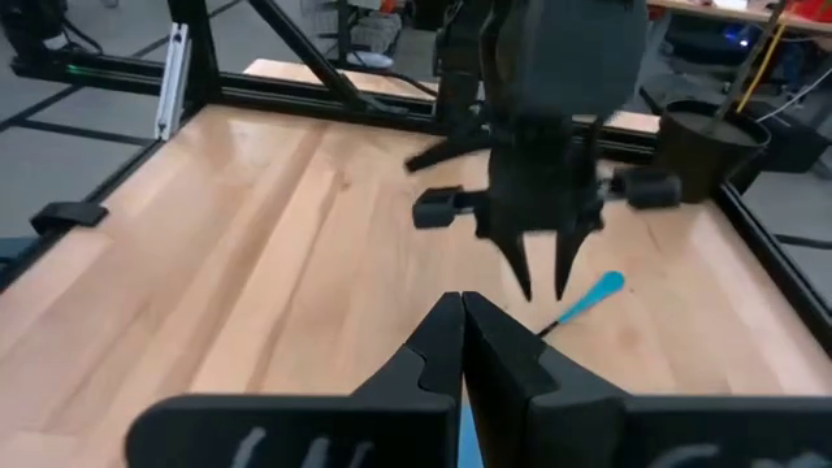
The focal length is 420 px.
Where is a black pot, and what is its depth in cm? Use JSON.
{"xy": [703, 156], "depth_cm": 48.3}
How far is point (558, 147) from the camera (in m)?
0.231
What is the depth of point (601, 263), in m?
0.429
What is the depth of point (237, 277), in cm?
36.6
